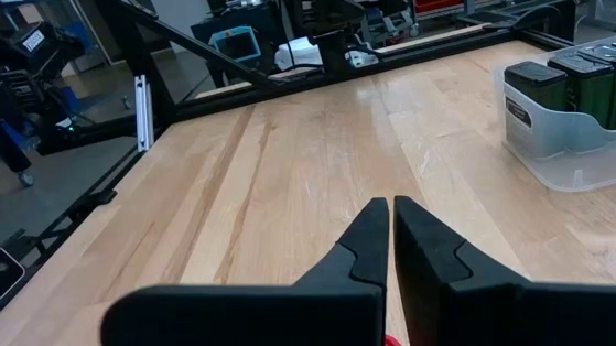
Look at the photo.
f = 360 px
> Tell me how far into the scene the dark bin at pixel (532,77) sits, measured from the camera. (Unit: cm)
Roughly 32.5cm from the viewpoint.
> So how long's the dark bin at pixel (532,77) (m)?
around 0.058m
